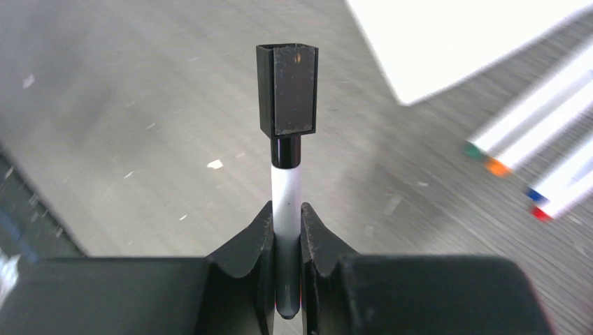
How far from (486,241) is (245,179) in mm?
183

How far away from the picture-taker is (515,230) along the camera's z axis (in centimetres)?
19.2

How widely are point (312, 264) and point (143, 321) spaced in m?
0.050

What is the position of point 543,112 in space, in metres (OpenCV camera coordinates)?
(0.146, -0.034, 0.174)

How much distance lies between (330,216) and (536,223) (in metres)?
0.132

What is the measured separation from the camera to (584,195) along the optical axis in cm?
17.8

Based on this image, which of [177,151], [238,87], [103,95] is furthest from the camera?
[103,95]

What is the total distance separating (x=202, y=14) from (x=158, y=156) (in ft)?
0.449

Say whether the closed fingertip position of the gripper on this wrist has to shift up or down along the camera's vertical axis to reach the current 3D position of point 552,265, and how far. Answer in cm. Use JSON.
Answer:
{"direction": "down", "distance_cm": 4.1}

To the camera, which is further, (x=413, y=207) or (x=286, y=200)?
(x=413, y=207)

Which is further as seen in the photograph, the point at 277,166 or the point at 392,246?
the point at 392,246

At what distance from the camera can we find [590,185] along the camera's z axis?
0.170 metres

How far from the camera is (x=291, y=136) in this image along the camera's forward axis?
0.296 feet

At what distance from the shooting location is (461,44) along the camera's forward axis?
180mm

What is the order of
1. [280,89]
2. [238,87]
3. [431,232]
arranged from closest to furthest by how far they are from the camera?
[280,89] → [431,232] → [238,87]

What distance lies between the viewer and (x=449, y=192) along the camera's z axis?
0.204 meters

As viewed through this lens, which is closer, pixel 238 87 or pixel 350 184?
pixel 350 184

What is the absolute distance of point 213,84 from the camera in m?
0.265

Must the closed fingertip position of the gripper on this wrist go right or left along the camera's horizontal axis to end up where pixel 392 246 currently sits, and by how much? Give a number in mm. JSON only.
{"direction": "right", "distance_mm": 76}

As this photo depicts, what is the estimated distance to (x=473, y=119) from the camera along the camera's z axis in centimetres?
19.7

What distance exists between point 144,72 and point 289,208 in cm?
26.2

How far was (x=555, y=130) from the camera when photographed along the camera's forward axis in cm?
17.4

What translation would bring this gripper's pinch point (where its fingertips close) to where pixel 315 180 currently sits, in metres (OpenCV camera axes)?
(0.021, -0.011, 0.088)

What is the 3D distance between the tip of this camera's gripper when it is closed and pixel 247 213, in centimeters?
11.9

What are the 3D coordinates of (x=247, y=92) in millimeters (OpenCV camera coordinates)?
(-38, -66, 254)

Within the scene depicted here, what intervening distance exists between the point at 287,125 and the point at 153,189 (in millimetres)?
251

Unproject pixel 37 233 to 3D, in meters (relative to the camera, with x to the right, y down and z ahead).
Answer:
(-0.311, 0.076, 0.364)
